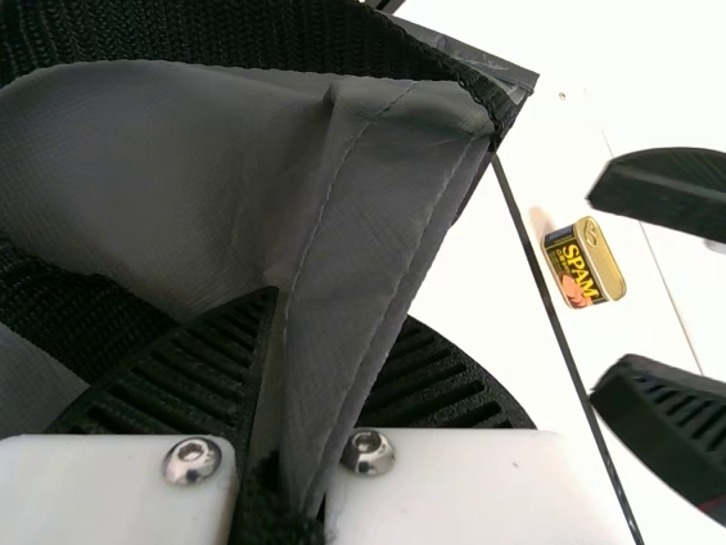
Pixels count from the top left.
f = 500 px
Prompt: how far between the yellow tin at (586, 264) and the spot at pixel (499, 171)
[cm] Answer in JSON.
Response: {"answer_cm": 14.2}

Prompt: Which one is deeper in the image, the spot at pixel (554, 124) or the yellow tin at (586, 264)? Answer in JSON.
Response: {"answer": "spot at pixel (554, 124)"}

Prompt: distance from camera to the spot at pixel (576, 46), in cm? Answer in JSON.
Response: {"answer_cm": 64.3}

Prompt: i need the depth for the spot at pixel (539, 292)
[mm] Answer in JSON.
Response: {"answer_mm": 567}

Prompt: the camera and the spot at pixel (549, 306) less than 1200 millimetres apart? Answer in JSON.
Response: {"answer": true}

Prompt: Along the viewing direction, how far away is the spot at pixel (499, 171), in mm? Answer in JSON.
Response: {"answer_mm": 587}

